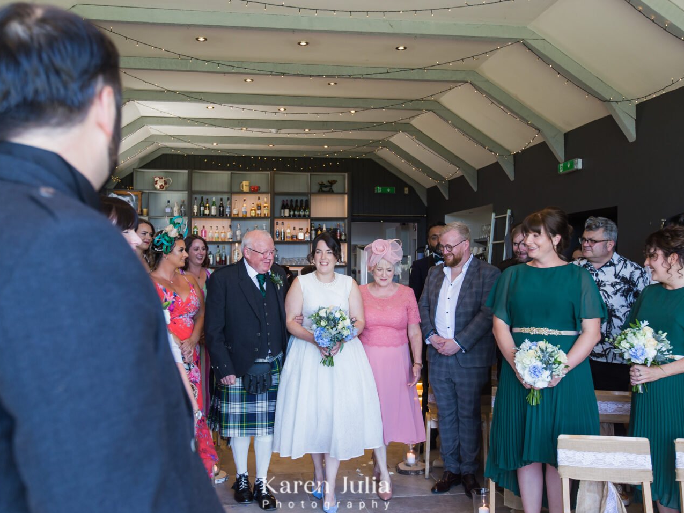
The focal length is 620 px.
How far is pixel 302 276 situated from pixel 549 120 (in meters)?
5.13

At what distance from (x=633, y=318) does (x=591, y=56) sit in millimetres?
3712

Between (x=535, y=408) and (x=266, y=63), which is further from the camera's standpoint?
(x=266, y=63)

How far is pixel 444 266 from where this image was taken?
14.7 ft

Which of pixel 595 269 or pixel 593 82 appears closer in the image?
pixel 595 269

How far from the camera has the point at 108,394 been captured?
64cm

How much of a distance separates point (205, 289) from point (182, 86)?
395 centimetres

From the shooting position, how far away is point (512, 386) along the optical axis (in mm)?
3326

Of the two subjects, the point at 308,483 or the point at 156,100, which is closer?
the point at 308,483

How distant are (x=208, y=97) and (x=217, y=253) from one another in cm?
338

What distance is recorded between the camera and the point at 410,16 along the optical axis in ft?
20.1

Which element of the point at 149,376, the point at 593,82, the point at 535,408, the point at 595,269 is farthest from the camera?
the point at 593,82

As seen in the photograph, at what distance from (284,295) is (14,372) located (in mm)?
3636

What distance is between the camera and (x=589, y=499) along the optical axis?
8.71ft

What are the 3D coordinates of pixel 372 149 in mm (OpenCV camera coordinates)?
(621, -2188, 12696)

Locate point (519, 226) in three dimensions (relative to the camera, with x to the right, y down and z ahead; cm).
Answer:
(129, -22, 455)

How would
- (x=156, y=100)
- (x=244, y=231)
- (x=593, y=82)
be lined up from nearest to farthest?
(x=593, y=82), (x=156, y=100), (x=244, y=231)

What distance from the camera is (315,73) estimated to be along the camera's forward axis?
7490 millimetres

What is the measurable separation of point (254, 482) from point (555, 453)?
208 cm

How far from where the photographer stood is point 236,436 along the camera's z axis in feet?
13.2

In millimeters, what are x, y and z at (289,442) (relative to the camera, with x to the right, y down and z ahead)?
(-329, 1173, 3897)

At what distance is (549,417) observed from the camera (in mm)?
3155

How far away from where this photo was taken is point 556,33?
6217mm
